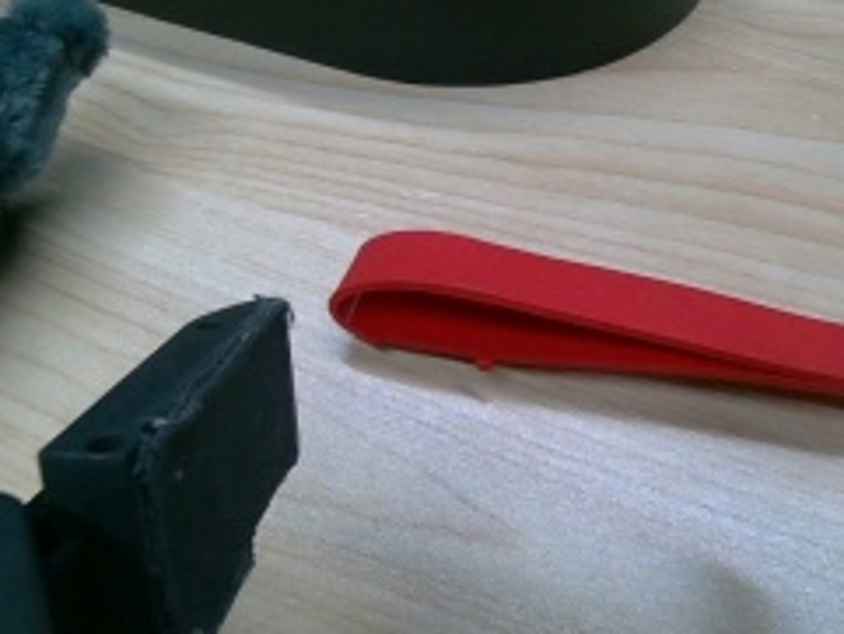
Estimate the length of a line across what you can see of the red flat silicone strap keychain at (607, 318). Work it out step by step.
True span ≈ 1.8 cm
Edge pixels: (597, 370), (617, 271)
Apparent span = sqrt((617 - 597)^2 + (370 - 271)^2) = 101 px
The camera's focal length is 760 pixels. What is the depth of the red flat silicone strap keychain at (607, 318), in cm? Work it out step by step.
Depth = focal length * true span / apparent span = 760 * 1.8 / 101 = 13.5 cm
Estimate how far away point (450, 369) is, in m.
0.139
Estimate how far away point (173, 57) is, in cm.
18.8
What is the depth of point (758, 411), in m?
0.137
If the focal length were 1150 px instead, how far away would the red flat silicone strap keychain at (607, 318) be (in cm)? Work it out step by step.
Depth = focal length * true span / apparent span = 1150 * 1.8 / 101 = 20.5 cm
